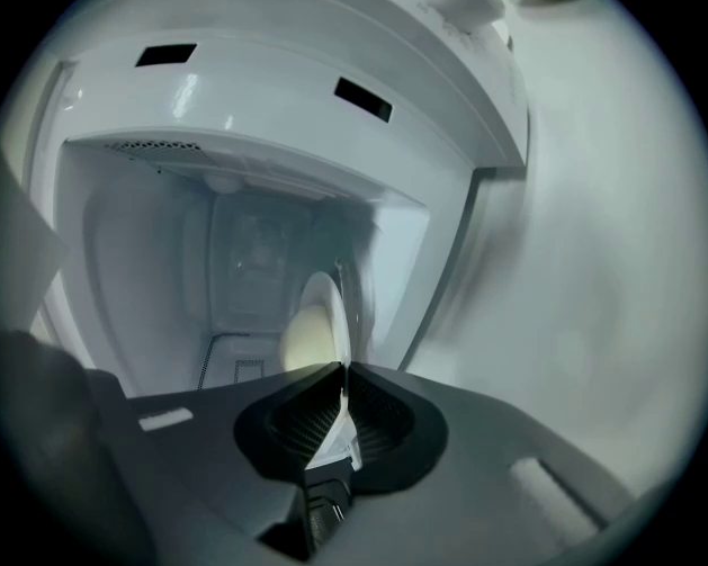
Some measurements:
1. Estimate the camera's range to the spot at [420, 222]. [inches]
Somewhere near 3.4 in.
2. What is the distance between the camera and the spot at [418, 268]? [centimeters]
Close to 9.4 cm.
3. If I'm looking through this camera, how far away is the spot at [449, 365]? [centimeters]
Roughly 10.9 cm from the viewpoint.
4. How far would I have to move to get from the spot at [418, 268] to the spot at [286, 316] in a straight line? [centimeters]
That's roughly 33.3 cm.
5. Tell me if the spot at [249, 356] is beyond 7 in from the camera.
yes
